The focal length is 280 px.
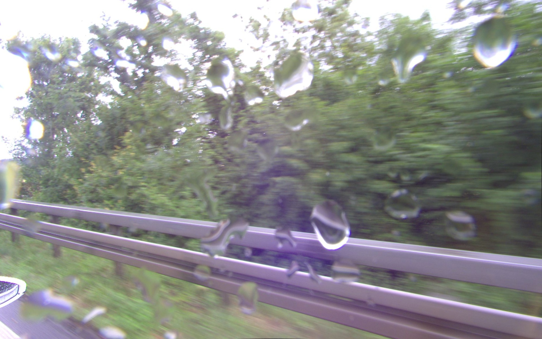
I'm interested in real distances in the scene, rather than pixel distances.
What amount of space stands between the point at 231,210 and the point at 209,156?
1.28 metres

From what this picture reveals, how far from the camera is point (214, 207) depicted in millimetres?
5789

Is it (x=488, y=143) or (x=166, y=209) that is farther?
(x=166, y=209)

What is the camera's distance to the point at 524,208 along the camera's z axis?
297 centimetres

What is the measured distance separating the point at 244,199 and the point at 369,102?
10.8ft

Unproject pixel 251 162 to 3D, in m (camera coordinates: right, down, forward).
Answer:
(-0.40, -0.24, 5.76)

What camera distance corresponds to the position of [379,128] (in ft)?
18.7

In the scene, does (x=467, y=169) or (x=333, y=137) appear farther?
(x=333, y=137)

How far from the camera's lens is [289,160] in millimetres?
4921

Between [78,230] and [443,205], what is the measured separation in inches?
340

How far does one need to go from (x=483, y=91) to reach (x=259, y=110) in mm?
4714

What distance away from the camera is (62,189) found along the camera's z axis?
9836 mm

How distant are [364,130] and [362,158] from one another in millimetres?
534

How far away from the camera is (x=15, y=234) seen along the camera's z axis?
6.01 metres

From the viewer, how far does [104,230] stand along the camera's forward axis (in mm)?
7828

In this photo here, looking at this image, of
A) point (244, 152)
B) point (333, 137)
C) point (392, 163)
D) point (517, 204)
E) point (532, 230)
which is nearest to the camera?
point (517, 204)

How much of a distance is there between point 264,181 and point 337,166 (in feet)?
4.70

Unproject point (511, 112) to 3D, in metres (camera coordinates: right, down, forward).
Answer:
(3.08, -0.76, 3.55)

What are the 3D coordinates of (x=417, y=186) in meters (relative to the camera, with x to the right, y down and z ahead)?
(2.54, 0.20, 4.80)

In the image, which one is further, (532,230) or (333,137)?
(333,137)

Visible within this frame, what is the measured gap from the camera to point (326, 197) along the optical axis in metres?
4.83

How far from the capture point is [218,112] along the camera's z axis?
8.78 m

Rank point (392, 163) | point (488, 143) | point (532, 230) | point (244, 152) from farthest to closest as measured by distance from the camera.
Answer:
1. point (244, 152)
2. point (392, 163)
3. point (532, 230)
4. point (488, 143)
